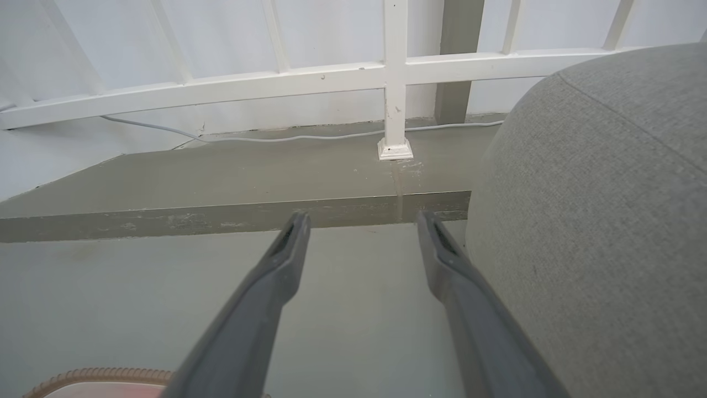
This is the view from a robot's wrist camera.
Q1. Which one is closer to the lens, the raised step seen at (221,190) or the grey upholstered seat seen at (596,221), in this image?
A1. grey upholstered seat

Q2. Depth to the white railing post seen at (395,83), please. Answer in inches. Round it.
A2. 20

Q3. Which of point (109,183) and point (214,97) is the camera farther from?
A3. point (109,183)

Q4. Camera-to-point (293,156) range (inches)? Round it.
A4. 25

